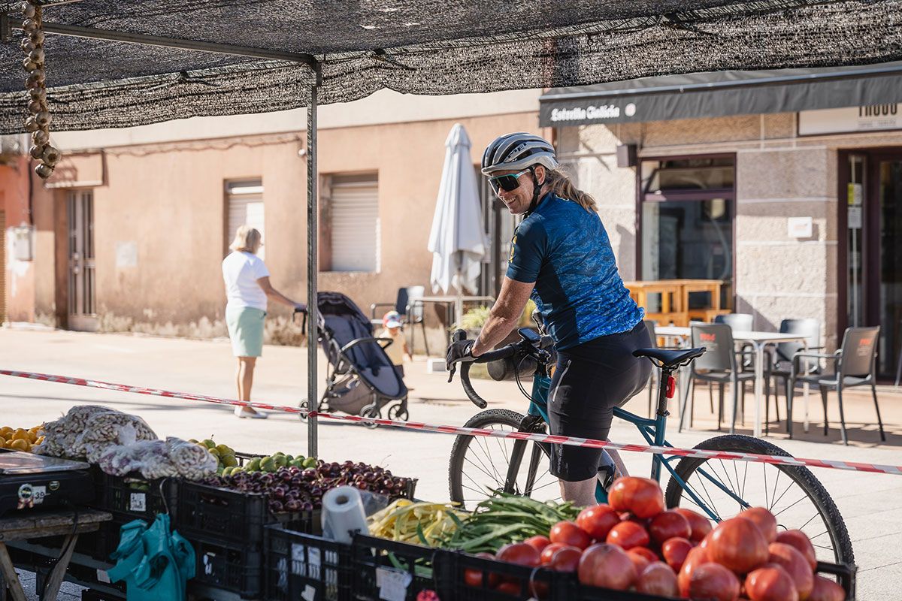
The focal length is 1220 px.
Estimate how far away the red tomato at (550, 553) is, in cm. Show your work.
Opposite edges: (561, 544), (541, 564)
True span ≈ 7.8 cm
Span in pixels = √((561 − 541)² + (564 − 544)²) = 28 px
Depth = focal length × true span / span in pixels = 1220 × 7.8 / 28 = 339.9 cm
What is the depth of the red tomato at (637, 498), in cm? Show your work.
Opposite edges: (608, 499), (664, 499)
True span ≈ 16.1 cm
Span in pixels = 664 − 608 = 56 px
Depth = focal length × true span / span in pixels = 1220 × 16.1 / 56 = 350.8 cm
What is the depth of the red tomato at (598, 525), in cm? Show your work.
Opposite edges: (611, 507), (589, 536)
True span ≈ 10.5 cm
Span in pixels = √((611 − 589)² + (536 − 507)²) = 36 px
Depth = focal length × true span / span in pixels = 1220 × 10.5 / 36 = 355.8 cm
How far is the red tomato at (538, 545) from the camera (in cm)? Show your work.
Opposite edges: (524, 540), (543, 551)
True span ≈ 6.2 cm
Span in pixels = √((543 − 524)² + (551 − 540)²) = 22 px
Depth = focal length × true span / span in pixels = 1220 × 6.2 / 22 = 343.8 cm
